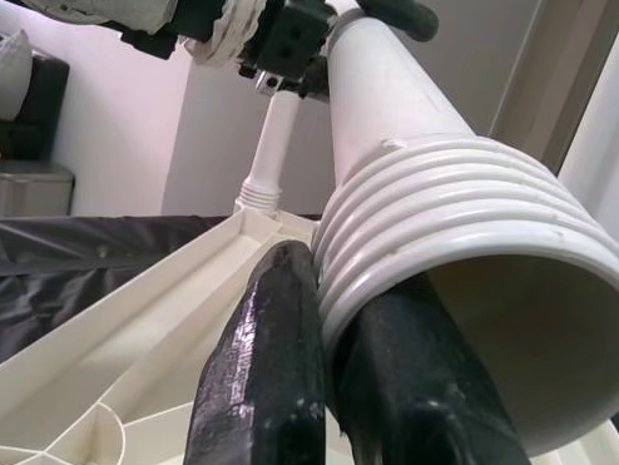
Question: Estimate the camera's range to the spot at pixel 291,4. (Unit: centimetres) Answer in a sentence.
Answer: The estimated depth of the spot at pixel 291,4 from the camera is 22.9 cm.

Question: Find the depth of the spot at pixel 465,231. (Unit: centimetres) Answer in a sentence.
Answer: In camera coordinates, the spot at pixel 465,231 has a depth of 6.4 cm.

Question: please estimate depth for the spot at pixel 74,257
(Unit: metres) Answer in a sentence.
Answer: The spot at pixel 74,257 sits 0.448 m from the camera.

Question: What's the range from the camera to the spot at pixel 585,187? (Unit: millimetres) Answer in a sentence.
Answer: The spot at pixel 585,187 has a depth from the camera of 539 mm.

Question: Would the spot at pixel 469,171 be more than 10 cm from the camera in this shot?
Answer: no

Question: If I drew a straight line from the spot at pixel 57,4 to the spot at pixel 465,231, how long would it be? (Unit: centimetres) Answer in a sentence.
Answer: The segment joining the spot at pixel 57,4 and the spot at pixel 465,231 has a length of 21.9 cm.

